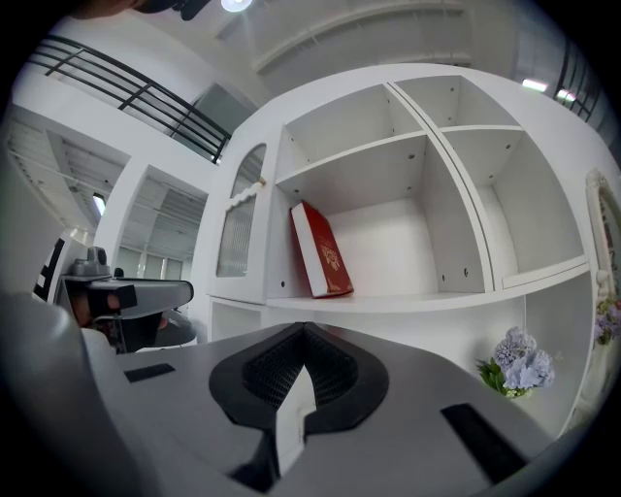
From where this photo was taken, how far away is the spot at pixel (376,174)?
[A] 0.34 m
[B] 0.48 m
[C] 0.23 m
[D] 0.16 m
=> [A] 0.34 m
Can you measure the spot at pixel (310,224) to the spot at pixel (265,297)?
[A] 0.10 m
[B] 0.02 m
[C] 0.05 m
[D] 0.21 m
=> [D] 0.21 m
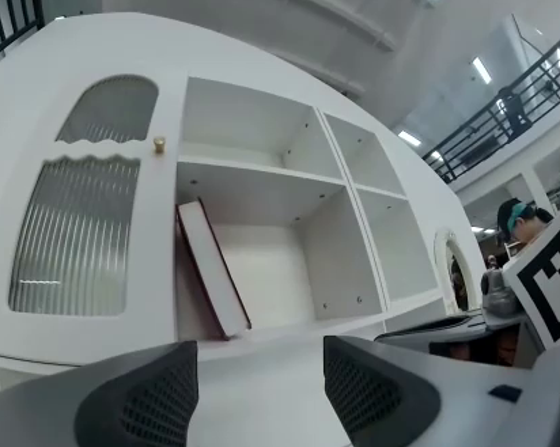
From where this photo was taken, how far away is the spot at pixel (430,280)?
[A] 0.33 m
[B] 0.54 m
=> [B] 0.54 m
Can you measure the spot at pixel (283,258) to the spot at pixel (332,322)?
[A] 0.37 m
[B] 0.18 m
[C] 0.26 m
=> [C] 0.26 m
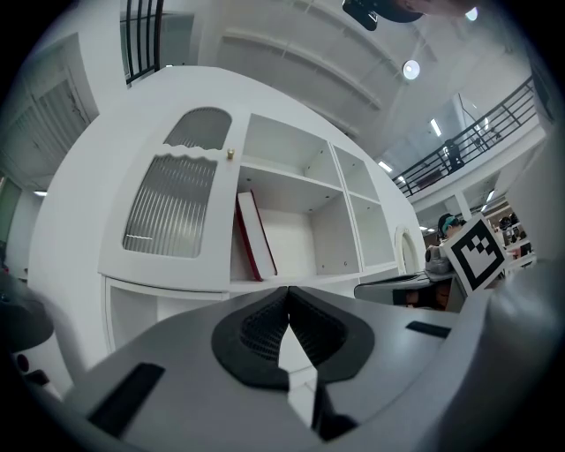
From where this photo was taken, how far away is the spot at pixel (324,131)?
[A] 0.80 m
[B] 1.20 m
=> [B] 1.20 m
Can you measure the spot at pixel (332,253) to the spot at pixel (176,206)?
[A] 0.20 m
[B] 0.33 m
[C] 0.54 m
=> [C] 0.54 m
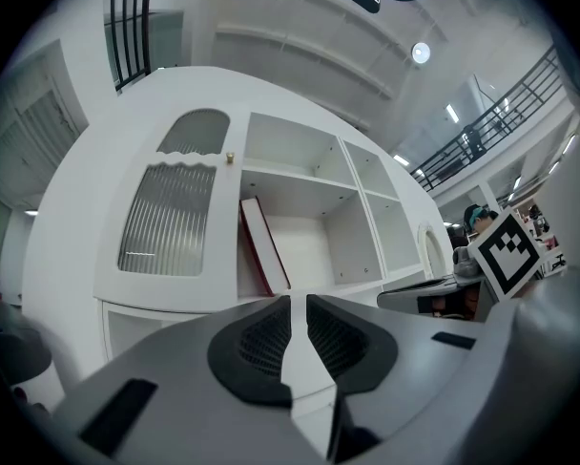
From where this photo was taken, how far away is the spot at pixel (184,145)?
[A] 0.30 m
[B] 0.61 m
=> [A] 0.30 m
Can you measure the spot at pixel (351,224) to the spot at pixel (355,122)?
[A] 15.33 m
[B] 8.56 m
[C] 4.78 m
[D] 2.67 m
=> [C] 4.78 m
